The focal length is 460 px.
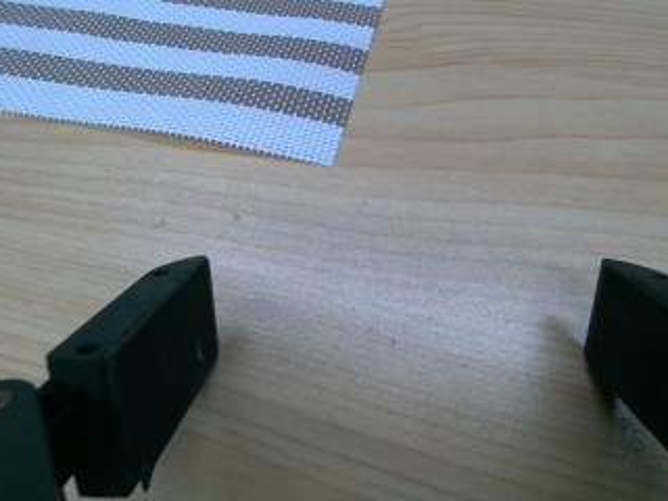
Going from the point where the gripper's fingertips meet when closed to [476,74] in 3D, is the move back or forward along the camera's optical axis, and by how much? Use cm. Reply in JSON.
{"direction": "forward", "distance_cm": 3.1}

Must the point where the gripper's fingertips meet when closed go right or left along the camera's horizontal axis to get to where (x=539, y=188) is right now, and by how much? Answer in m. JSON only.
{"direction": "right", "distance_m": 0.040}

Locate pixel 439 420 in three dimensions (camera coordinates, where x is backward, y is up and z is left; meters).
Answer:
(-0.095, -0.036, -0.022)

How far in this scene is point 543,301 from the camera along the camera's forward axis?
106 mm

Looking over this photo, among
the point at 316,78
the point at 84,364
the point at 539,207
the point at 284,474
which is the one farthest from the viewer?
the point at 316,78

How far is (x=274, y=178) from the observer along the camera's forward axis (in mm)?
126

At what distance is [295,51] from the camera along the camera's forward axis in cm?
14.9

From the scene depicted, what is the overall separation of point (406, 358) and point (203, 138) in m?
0.084

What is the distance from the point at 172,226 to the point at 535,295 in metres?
0.093

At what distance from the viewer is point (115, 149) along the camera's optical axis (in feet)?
0.438

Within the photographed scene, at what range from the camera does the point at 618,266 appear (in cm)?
7.9

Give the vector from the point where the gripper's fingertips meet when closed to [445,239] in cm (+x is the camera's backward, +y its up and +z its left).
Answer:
(-0.3, 0.9, -1.3)

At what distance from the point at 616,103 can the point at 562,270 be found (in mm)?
64

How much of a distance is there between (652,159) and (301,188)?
0.100m

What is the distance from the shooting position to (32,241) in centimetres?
12.0

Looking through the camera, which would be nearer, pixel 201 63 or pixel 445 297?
pixel 445 297

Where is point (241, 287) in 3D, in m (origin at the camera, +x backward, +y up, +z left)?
(-0.111, -0.009, 0.022)

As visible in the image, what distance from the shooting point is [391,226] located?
0.384 feet

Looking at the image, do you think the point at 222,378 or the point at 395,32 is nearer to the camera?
the point at 222,378

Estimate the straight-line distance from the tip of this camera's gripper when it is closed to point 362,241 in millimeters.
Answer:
13

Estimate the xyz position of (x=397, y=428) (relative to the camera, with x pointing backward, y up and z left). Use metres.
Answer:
(-0.094, -0.037, -0.013)

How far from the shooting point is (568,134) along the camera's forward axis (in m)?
0.129

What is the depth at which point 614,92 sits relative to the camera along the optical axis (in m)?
0.136

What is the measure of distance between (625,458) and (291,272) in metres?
0.083

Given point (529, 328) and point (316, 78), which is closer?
point (529, 328)

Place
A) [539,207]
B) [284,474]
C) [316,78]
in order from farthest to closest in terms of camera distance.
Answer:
1. [316,78]
2. [539,207]
3. [284,474]

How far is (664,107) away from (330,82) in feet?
0.339
